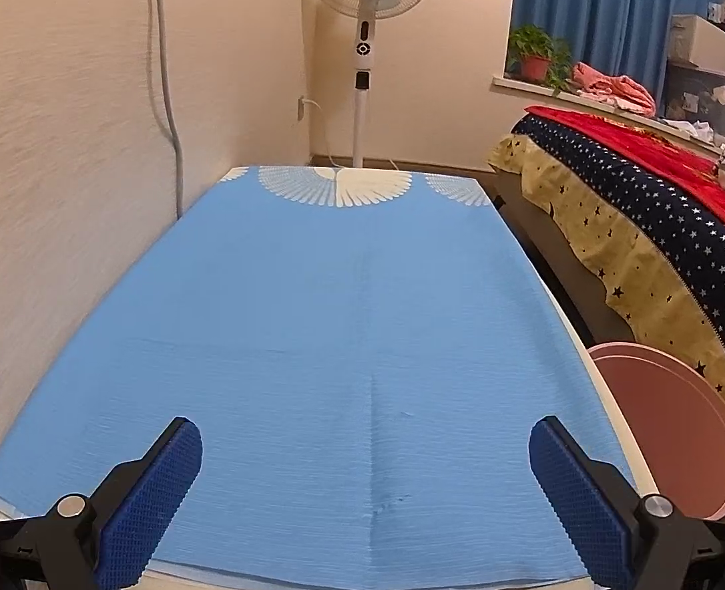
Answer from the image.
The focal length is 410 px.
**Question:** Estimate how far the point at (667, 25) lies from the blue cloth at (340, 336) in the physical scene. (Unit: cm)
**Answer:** Best guess: 287.0 cm.

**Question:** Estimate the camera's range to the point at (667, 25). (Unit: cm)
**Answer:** Maybe 160.5 cm.

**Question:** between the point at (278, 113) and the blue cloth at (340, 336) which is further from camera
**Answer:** The point at (278, 113) is further away.

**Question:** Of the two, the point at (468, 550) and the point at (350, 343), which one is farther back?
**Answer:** Looks like the point at (350, 343).

